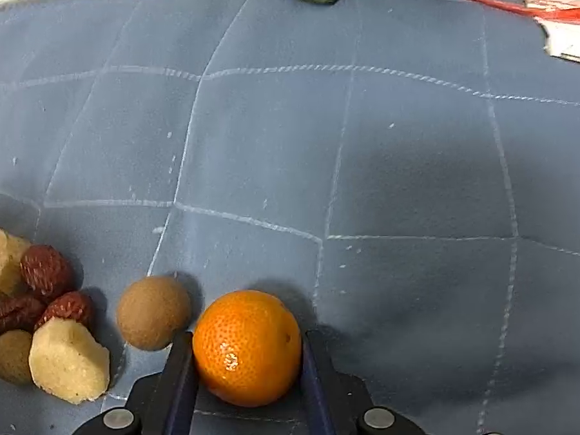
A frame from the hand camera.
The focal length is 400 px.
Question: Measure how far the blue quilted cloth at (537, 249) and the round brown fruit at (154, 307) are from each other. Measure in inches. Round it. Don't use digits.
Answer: five inches

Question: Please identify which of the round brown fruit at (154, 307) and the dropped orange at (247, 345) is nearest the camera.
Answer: the dropped orange

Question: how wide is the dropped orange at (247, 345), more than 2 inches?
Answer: nope

